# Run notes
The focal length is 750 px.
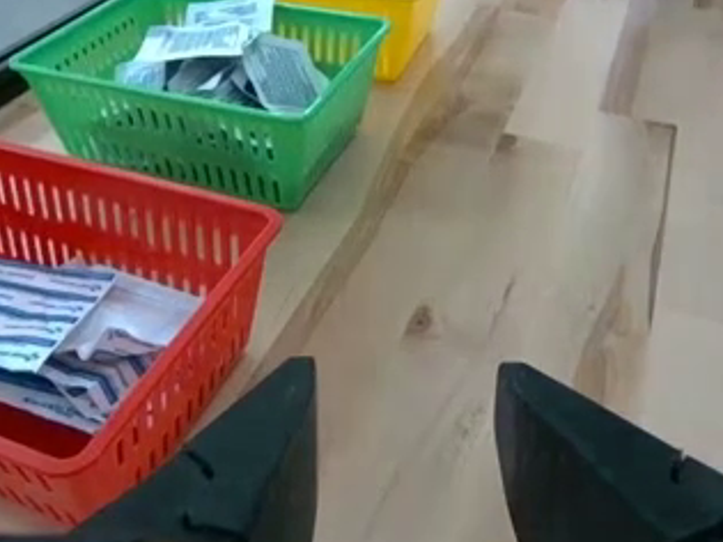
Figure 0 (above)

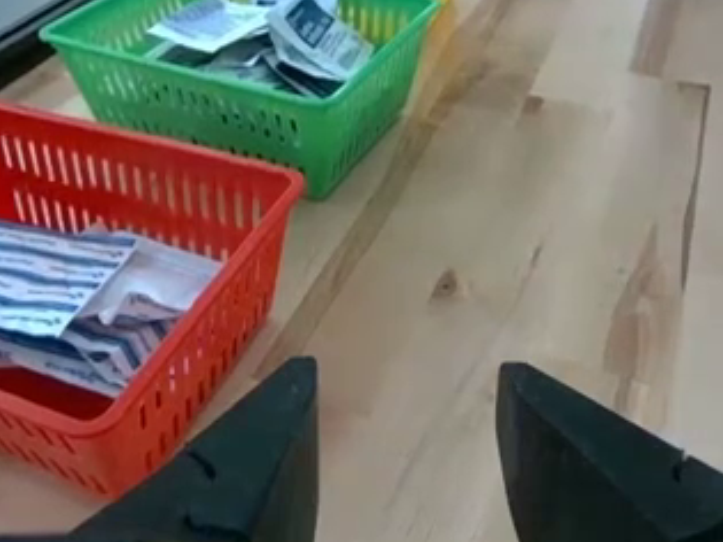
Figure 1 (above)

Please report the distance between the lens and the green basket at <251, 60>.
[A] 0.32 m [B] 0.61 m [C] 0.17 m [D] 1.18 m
[A]
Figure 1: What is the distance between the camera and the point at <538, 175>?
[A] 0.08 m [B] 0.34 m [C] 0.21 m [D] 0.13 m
[B]
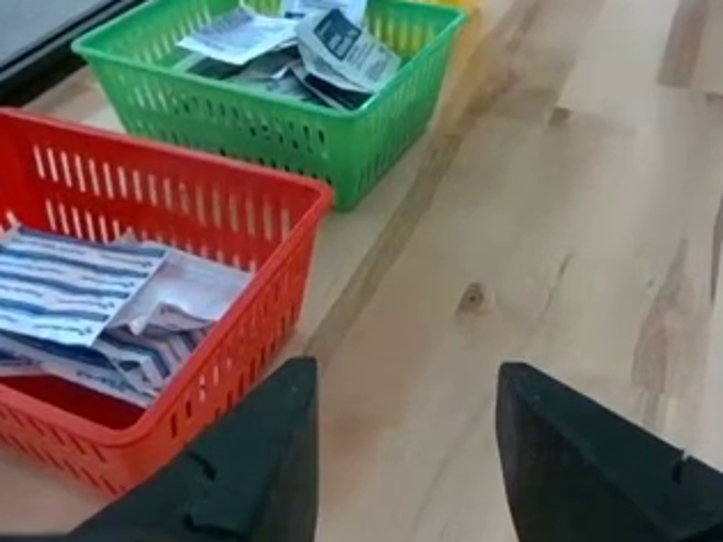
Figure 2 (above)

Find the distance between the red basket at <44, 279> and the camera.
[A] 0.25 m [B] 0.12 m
[A]
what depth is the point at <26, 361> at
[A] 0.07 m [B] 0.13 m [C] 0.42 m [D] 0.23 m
[D]
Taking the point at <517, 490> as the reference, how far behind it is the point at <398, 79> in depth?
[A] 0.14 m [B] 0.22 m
[B]
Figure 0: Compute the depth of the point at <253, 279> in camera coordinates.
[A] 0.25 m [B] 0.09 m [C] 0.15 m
[A]
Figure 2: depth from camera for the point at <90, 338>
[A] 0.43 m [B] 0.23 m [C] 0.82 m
[B]
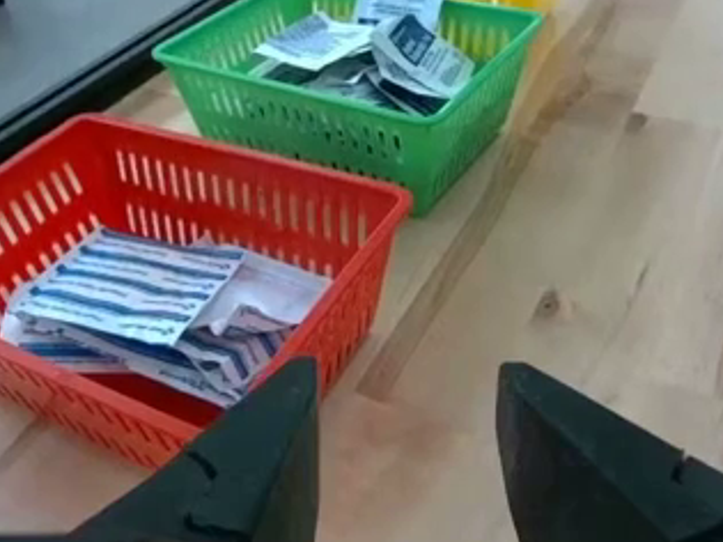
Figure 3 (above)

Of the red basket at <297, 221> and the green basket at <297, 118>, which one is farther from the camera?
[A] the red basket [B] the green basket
[B]
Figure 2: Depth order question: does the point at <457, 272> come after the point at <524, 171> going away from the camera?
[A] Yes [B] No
[B]
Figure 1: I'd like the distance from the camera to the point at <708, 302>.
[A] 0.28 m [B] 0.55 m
[A]
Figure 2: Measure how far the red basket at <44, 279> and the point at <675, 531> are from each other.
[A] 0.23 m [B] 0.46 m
[A]
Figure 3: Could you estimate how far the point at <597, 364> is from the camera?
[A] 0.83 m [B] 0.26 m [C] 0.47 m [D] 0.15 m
[B]
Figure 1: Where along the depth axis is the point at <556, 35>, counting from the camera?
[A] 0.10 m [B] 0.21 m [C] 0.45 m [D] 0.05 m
[C]
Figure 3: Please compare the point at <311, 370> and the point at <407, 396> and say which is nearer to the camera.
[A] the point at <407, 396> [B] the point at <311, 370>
[B]
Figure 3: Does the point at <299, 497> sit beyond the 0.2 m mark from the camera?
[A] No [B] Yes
[A]
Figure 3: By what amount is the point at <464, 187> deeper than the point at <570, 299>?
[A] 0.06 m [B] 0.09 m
[A]
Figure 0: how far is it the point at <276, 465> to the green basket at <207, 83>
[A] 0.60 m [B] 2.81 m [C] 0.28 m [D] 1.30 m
[C]
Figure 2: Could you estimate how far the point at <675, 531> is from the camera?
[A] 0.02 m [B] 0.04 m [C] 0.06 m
[C]
